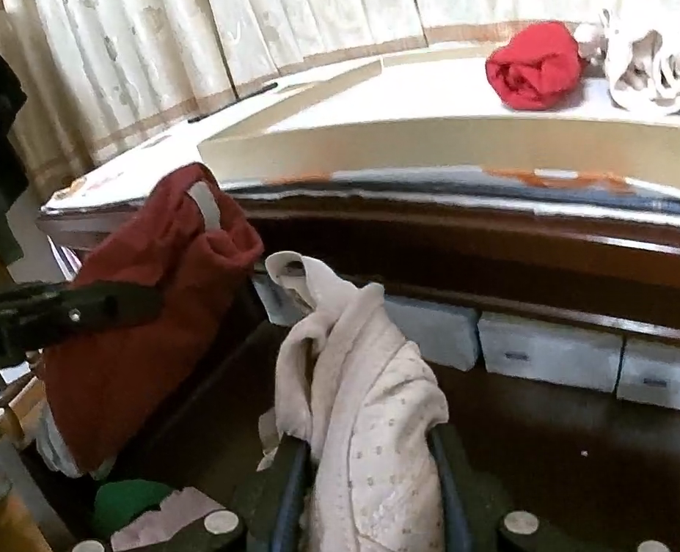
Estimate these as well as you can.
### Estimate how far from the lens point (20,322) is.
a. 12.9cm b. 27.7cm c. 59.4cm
a. 12.9cm

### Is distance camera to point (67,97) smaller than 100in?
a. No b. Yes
b. Yes

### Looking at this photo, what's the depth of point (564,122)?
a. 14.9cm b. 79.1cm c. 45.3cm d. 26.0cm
a. 14.9cm

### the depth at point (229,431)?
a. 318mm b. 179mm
a. 318mm

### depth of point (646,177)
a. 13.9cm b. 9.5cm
a. 13.9cm

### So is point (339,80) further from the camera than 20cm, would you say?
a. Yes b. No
a. Yes

